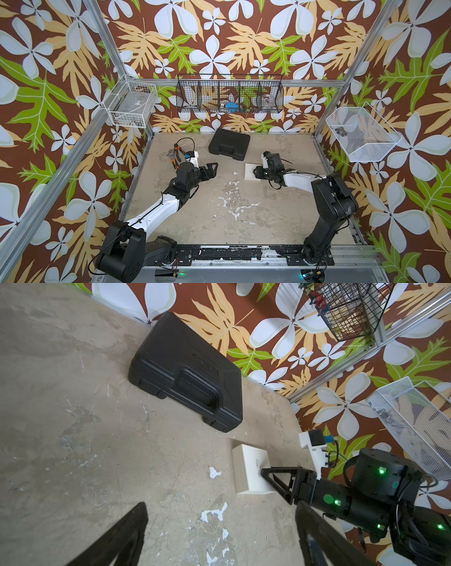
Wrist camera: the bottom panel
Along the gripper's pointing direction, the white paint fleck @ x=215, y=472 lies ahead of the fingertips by 175 mm.
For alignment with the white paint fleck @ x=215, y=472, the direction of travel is left.
